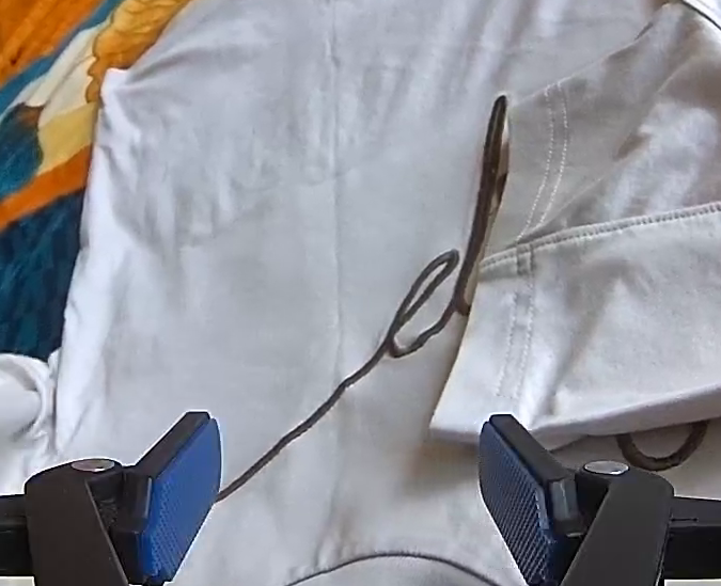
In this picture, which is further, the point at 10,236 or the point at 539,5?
the point at 10,236

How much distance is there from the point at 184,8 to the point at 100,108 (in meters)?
0.108

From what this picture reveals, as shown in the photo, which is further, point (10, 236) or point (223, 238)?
point (10, 236)

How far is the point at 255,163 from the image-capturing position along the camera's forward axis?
1.427 ft

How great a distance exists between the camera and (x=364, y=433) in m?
0.279

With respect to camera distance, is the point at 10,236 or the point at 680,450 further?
the point at 10,236

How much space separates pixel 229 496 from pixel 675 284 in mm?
180

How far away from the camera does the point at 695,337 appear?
0.215 metres

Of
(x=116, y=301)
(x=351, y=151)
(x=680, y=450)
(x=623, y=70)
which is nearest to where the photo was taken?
(x=680, y=450)

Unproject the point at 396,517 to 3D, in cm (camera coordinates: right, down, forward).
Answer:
(1.1, 6.9, 23.9)

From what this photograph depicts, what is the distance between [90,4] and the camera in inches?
31.88

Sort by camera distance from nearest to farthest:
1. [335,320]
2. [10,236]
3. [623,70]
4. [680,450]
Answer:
[680,450], [623,70], [335,320], [10,236]

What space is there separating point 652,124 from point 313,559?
18.6cm

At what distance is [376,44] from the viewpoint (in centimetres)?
41.9

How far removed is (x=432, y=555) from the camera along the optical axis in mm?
217

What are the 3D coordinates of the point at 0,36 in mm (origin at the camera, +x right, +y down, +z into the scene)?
(-518, -364, 1022)

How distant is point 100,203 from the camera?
50.4cm

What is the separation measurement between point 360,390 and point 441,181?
9.7 centimetres

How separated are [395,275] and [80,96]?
454mm

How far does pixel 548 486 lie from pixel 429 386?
17.2cm

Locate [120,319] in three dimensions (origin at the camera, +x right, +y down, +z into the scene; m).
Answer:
(-0.134, 0.016, 0.431)

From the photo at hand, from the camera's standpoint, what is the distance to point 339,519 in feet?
0.846

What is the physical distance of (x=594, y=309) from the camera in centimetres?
24.1
